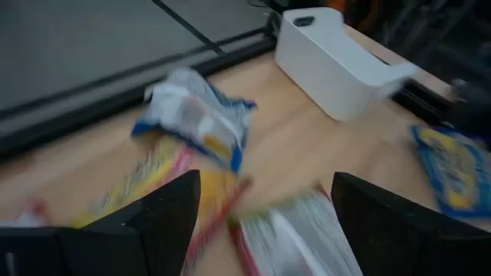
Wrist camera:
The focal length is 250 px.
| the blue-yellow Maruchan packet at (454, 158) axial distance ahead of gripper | 0.21 meters |
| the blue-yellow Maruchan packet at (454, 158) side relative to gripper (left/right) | Right |
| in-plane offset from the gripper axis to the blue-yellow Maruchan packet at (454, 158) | Right by 0.27 meters; down by 0.08 meters |
